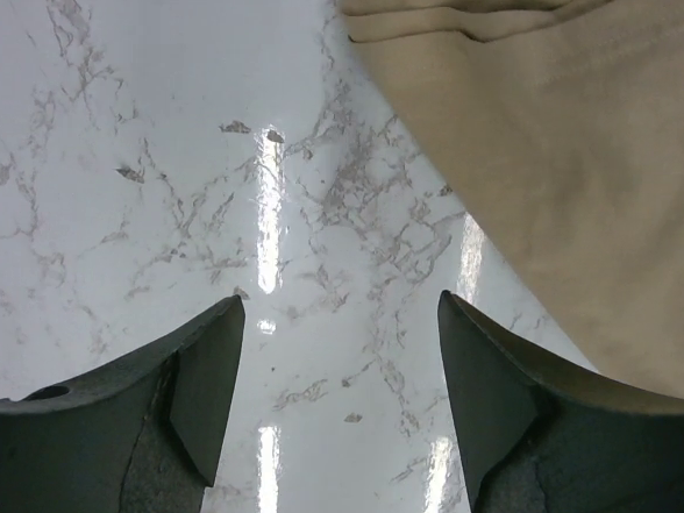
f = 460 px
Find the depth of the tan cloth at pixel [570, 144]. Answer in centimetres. ~21.2 centimetres
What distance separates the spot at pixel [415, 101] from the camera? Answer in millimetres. ~221 millimetres
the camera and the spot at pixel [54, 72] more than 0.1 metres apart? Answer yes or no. Yes
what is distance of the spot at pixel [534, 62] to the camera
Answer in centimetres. ~19.7 centimetres
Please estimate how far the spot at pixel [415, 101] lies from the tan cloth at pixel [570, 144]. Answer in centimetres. ~7.6 centimetres
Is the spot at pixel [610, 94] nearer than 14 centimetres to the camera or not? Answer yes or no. No
